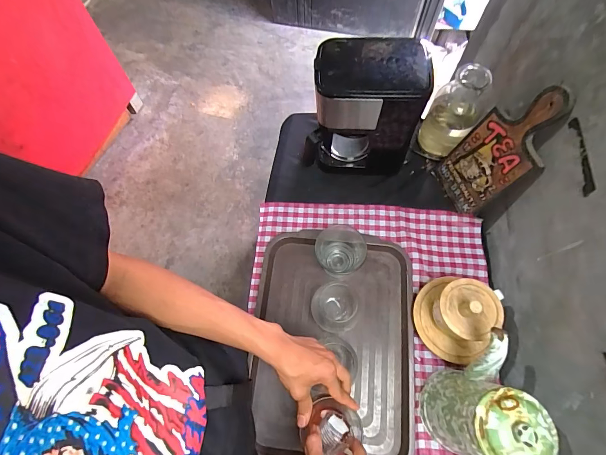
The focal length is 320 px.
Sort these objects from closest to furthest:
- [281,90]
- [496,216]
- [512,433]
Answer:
1. [512,433]
2. [496,216]
3. [281,90]

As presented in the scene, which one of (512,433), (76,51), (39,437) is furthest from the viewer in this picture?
(76,51)

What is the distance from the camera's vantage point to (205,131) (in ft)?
5.181

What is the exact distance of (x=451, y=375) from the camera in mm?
545

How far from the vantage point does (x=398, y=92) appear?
20.54 inches

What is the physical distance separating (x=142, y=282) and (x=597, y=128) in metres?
0.629

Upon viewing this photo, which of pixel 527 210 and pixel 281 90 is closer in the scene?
pixel 527 210

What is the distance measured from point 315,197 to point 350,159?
114 mm

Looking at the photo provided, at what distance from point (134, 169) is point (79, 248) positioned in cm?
133.7

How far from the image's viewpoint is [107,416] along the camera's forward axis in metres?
0.298

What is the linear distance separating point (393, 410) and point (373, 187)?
17.58 inches

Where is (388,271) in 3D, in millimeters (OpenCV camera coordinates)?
(175, 91, 658)

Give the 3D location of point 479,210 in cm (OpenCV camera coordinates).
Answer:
(36.4, -3.6, 65.9)

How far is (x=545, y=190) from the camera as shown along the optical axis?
1.707 feet

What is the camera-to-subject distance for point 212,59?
165.1cm

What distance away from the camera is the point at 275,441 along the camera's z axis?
555 millimetres

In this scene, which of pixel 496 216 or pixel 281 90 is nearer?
pixel 496 216

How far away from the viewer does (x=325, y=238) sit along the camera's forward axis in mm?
684

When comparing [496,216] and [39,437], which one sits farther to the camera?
[496,216]

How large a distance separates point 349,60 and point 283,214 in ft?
1.093

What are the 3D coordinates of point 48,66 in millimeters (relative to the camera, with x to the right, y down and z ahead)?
(-901, -570, 1133)

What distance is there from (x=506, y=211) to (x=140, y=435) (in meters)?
0.686

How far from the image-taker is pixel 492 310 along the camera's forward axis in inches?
20.79
